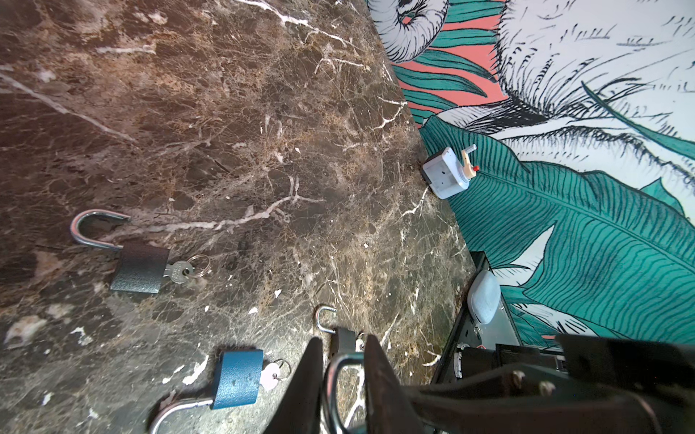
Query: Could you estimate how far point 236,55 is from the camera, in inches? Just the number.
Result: 11.2
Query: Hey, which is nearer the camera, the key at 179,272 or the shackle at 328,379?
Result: shackle
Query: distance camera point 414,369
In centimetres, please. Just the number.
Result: 36.2
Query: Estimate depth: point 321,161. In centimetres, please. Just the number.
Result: 33.6
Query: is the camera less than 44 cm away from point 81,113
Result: Yes.
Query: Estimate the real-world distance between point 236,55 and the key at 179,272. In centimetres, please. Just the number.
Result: 23.3
